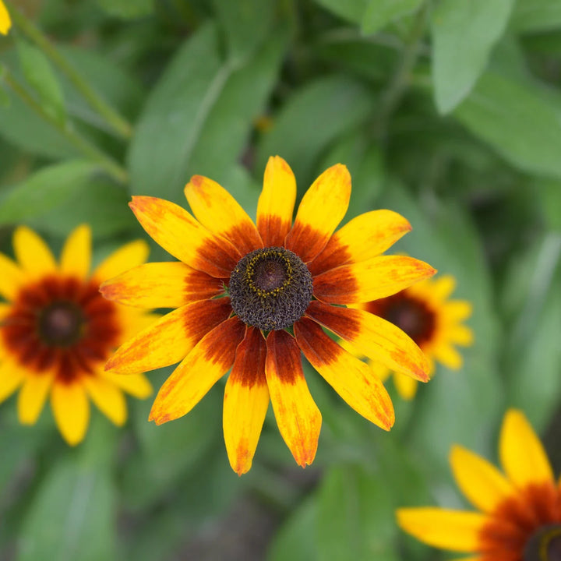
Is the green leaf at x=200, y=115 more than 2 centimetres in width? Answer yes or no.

yes

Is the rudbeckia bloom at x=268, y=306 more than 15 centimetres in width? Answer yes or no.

no

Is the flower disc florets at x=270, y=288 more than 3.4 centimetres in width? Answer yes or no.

no

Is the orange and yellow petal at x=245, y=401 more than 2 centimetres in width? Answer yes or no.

no

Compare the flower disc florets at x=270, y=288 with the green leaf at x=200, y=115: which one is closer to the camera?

flower disc florets

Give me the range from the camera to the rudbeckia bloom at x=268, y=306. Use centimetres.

21.3

